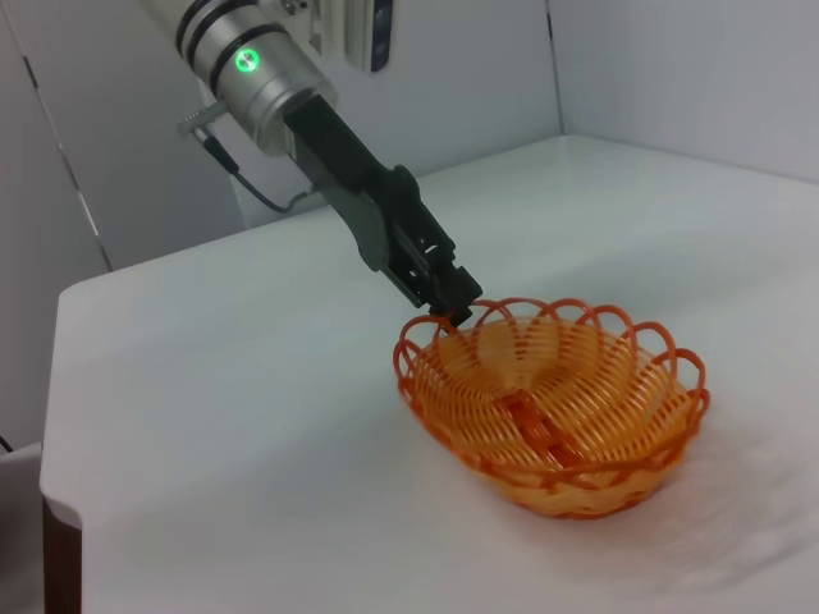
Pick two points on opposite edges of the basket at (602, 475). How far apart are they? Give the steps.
Physical size ~ 13.5 cm
Opposite edges: (407, 404), (705, 412)
Size in pixels = sqrt((705 - 407)**2 + (412 - 404)**2) = 298 px
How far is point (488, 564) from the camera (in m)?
0.314
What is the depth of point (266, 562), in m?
0.345
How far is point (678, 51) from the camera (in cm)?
71.2
